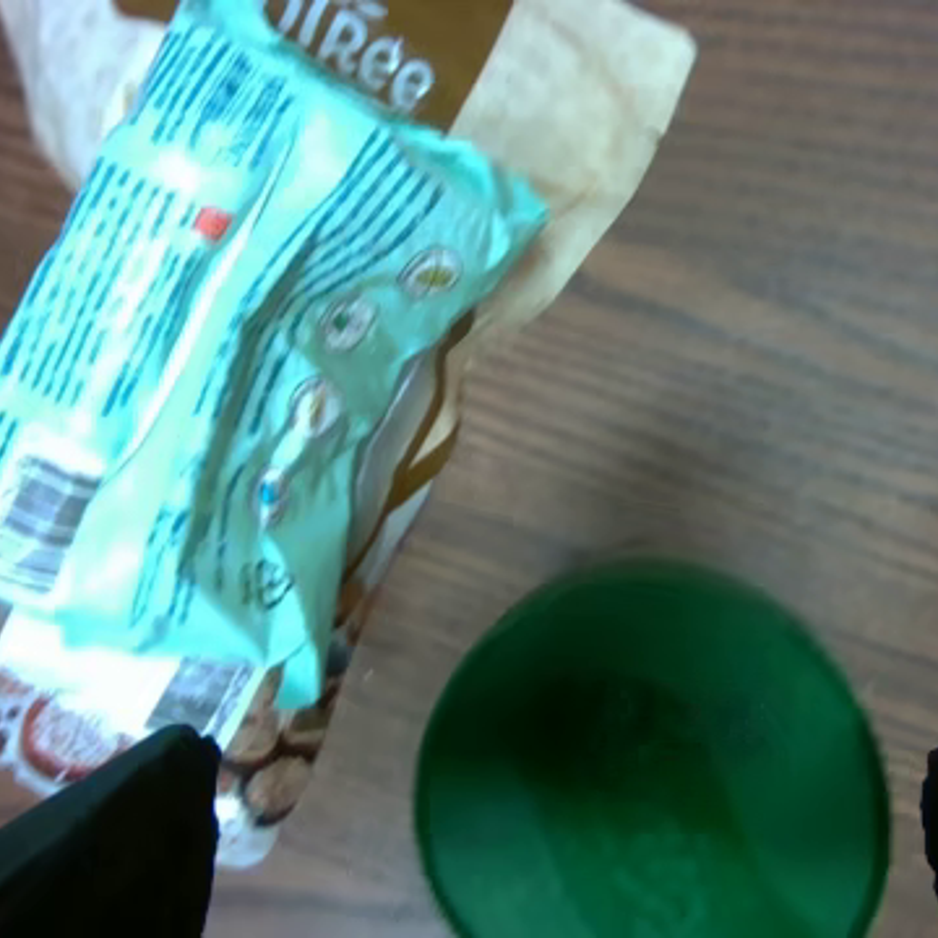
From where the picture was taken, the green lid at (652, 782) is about 4 inches away.
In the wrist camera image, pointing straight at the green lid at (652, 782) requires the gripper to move down.
